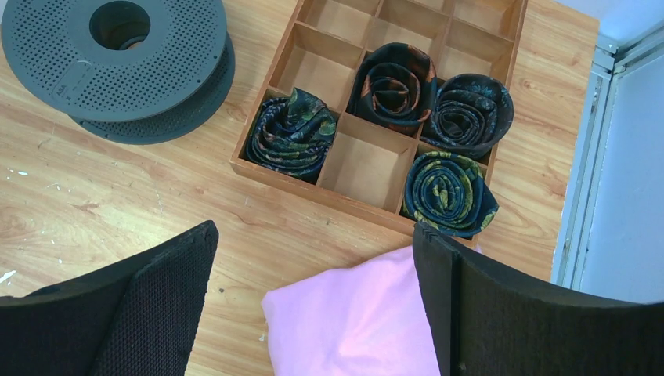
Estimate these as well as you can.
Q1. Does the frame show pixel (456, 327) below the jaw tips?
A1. yes

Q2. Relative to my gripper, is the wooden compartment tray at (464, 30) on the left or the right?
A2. right

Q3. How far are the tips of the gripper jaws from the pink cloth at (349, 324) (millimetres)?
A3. 211 mm

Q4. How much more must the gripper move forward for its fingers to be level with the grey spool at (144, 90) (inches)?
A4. 7.3 in

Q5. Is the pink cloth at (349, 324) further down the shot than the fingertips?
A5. yes

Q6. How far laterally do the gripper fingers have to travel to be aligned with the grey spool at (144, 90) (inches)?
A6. left 6.5 in

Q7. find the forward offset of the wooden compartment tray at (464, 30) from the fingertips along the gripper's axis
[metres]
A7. 0.328 m

